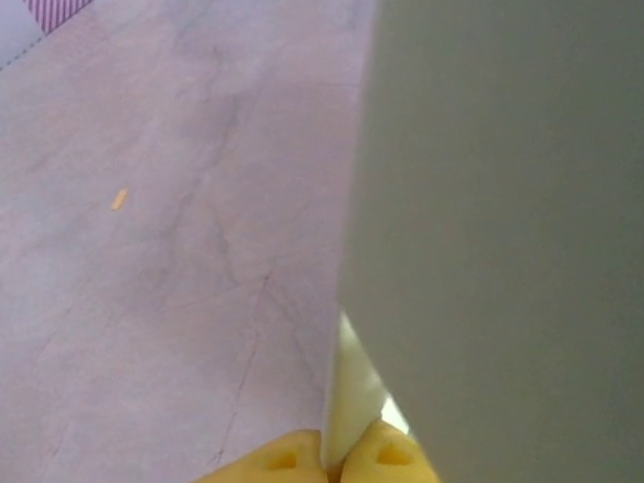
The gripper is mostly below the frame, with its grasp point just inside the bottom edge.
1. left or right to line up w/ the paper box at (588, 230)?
Right!
